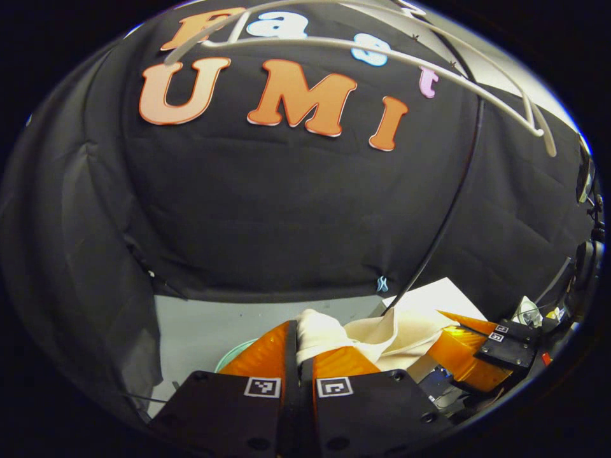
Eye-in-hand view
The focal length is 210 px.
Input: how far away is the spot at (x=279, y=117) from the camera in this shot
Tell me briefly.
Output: Close to 59.2 cm.
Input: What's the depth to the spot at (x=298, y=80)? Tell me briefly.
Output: Approximately 51.4 cm.
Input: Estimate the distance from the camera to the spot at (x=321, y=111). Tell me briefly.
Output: It's about 60.8 cm away.
